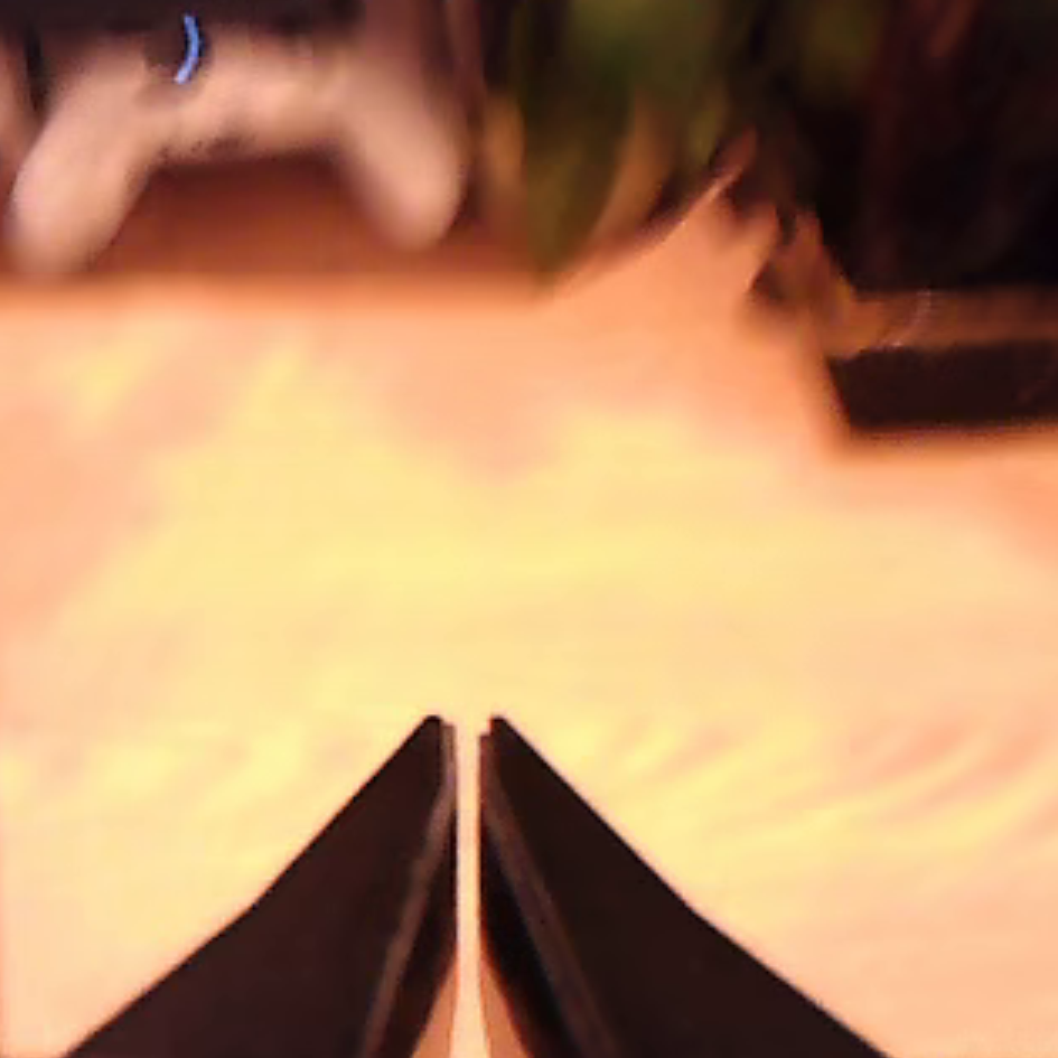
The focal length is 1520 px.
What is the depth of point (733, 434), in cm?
43.0
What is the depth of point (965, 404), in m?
0.404
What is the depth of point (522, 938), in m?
0.097
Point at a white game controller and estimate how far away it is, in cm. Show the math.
Position in the image: (132, 115)
Edges: (29, 152), (455, 124)
Size in the image = sqrt((455 - 29)^2 + (152 - 124)^2) = 427 px
Physical size: about 15.0 cm
Depth = focal length * physical size / size in the image = 1520 * 15.0 / 427 = 53.4 cm
